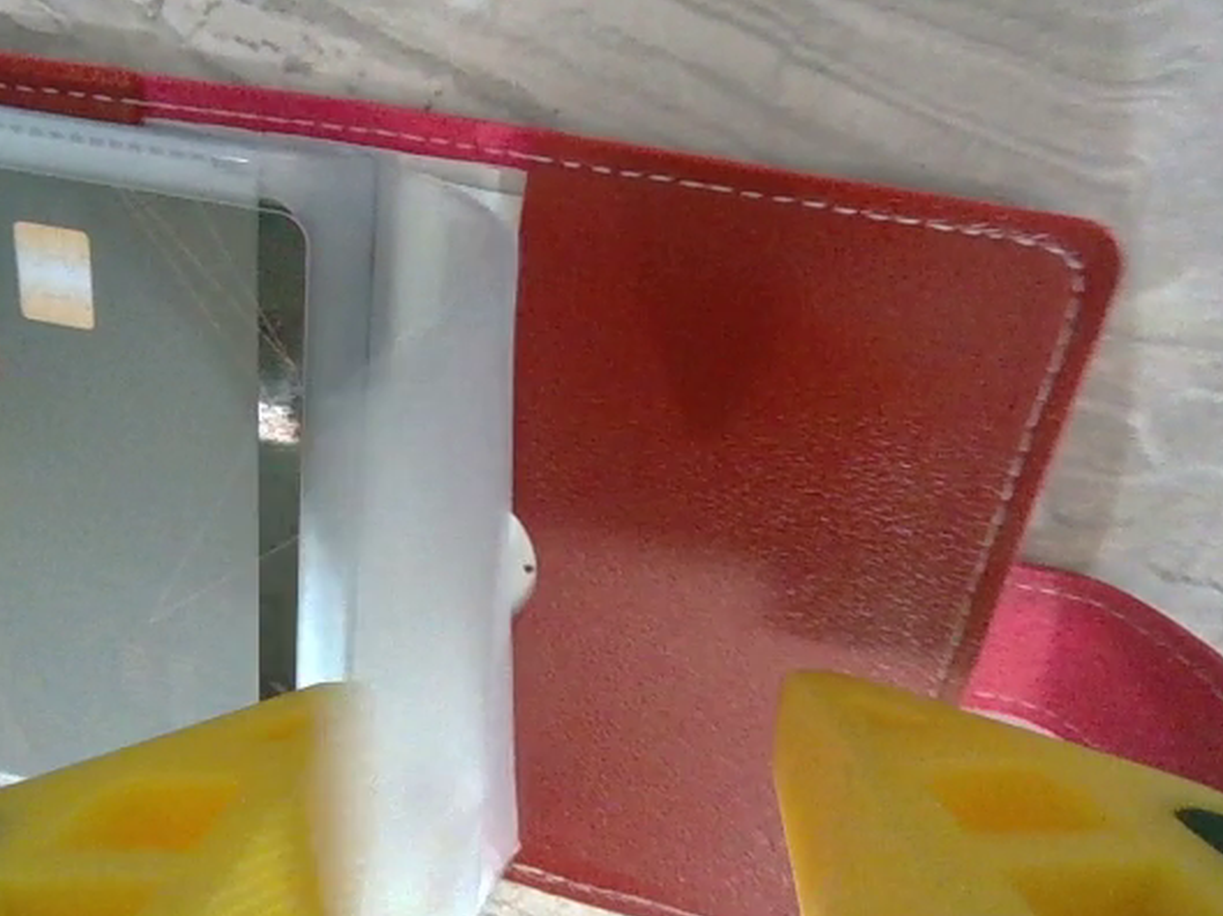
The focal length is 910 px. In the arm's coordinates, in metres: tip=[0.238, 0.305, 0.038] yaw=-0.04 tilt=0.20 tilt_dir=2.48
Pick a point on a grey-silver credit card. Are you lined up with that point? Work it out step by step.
Grey-silver credit card: at (56, 493)
Spot straight below the gripper: (600, 617)
Offset right in the image ~ -0.067 m
Offset up in the image ~ 0.016 m
Image right, in the arm's axes = (cos(yaw), sin(yaw)) = (cos(-0.04), sin(-0.04)) = (0.999, -0.040)
Image up, in the arm's axes = (-sin(yaw), cos(yaw)) = (0.040, 0.999)
Move = offset right * image right + offset up * image up = -0.067 * (0.999, -0.040) + 0.016 * (0.040, 0.999) = (-0.066, 0.019) m
New position = tip + move = (0.238, 0.305) + (-0.066, 0.019) = (0.172, 0.324) m
Length of the move = sqrt((-0.066)**2 + 0.019**2) = 0.069 m
Lined up (within 0.02 m)? 0.069 >= 0.02, so no
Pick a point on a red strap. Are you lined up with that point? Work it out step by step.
Red strap: at (1143, 678)
Spot straight below the gripper: (600, 617)
Offset right in the image ~ 0.062 m
Offset up in the image ~ -0.004 m
Image right, in the arm's axes = (cos(yaw), sin(yaw)) = (cos(-0.04), sin(-0.04)) = (0.999, -0.040)
Image up, in the arm's axes = (-sin(yaw), cos(yaw)) = (0.040, 0.999)
Move = offset right * image right + offset up * image up = 0.062 * (0.999, -0.040) + (-0.004) * (0.040, 0.999) = (0.062, -0.006) m
New position = tip + move = (0.238, 0.305) + (0.062, -0.006) = (0.300, 0.299) m
Length of the move = sqrt(0.062**2 + (-0.006)**2) = 0.062 m
Lined up (within 0.02 m)? 0.062 >= 0.02, so no
